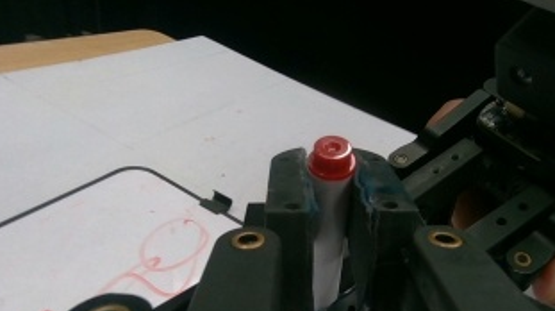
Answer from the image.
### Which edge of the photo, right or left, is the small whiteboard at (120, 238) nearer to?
left

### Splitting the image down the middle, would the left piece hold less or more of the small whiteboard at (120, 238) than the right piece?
more

